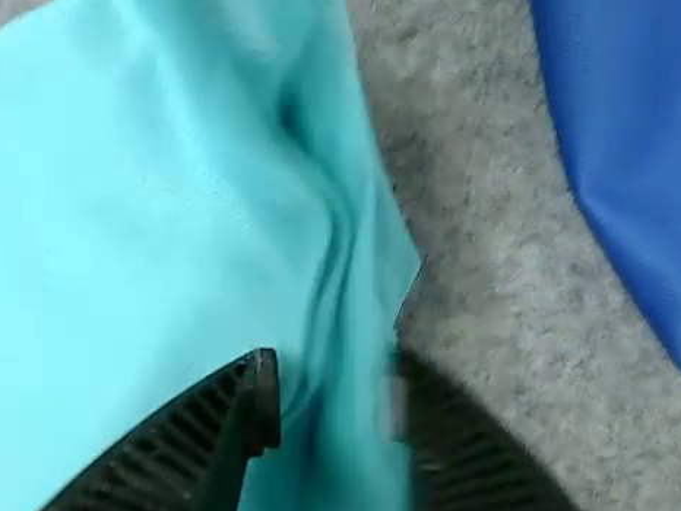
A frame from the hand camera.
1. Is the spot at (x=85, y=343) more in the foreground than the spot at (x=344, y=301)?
no
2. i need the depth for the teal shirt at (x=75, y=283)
about 0.167 m
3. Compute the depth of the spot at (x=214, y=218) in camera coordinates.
about 0.155 m
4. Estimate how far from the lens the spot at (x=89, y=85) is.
about 0.159 m
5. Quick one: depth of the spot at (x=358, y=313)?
about 0.141 m
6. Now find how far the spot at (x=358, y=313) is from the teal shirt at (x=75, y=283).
about 0.077 m
